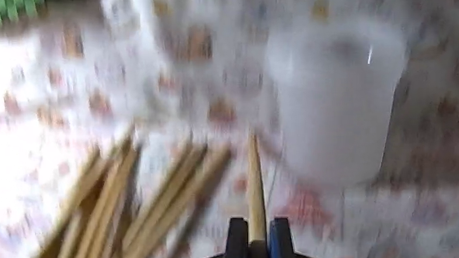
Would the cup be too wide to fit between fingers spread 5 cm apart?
yes

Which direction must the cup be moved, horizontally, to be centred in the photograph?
left

